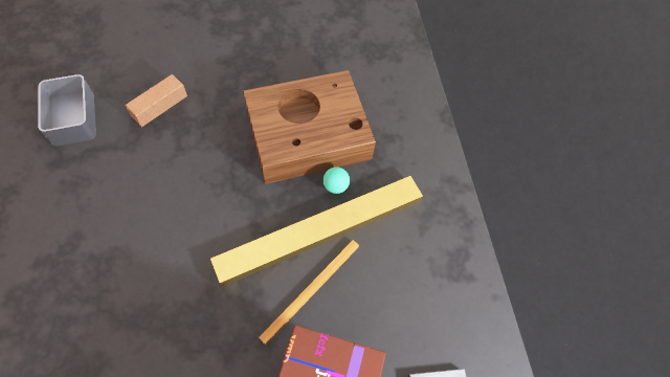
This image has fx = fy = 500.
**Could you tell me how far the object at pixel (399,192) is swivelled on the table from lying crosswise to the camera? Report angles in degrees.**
approx. 25°

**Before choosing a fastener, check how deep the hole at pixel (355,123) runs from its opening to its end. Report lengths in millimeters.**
approx. 16 millimetres

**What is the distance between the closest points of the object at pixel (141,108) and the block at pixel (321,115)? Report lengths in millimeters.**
approx. 71 millimetres

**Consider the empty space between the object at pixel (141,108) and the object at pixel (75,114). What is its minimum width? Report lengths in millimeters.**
approx. 38 millimetres

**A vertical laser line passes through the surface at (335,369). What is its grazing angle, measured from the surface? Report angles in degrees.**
approx. 90°

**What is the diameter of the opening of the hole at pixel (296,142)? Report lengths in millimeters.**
approx. 9 millimetres

